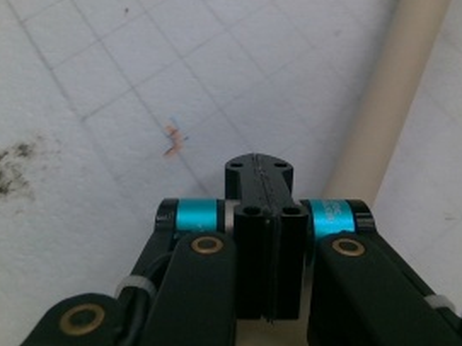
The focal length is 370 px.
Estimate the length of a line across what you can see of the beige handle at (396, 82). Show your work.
Physical size ≈ 1.3 cm
Endpoints: (373, 73), (414, 89)
Apparent size = sqrt((414 - 373)^2 + (89 - 73)^2) = 44 px
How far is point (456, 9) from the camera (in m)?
0.129
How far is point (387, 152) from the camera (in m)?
0.111
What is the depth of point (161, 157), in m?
0.118
